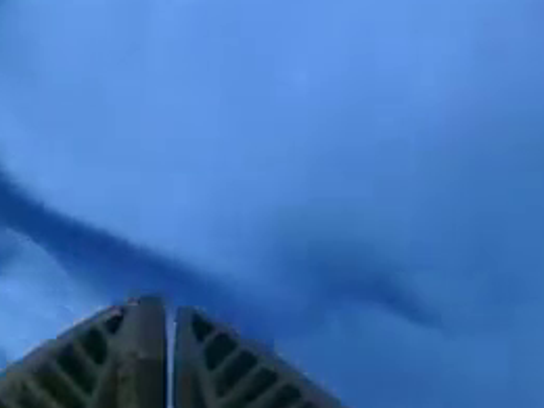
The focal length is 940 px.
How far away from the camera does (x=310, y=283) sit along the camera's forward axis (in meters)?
0.18

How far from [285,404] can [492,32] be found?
10.0cm

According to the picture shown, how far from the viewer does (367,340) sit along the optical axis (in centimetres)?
18.3

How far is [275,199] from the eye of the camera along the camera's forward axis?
0.590ft

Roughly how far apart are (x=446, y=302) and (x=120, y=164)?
0.223 ft

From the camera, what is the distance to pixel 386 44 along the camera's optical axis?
181 mm

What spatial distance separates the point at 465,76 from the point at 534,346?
5.4 cm

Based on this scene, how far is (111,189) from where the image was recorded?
176 millimetres

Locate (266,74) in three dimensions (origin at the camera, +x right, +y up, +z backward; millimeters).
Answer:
(-1, 25, -179)

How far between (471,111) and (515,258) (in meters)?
0.03

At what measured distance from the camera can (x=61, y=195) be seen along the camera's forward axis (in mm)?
176

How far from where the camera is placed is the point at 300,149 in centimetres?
18.0

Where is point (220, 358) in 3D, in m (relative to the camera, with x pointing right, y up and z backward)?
(-0.007, -0.020, -0.124)

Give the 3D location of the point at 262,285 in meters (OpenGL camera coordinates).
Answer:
(-0.002, -0.016, -0.180)

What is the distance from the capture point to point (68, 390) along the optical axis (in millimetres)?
112

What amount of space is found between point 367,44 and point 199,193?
0.141 feet

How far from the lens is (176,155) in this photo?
0.583 ft

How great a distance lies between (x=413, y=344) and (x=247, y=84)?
59 millimetres
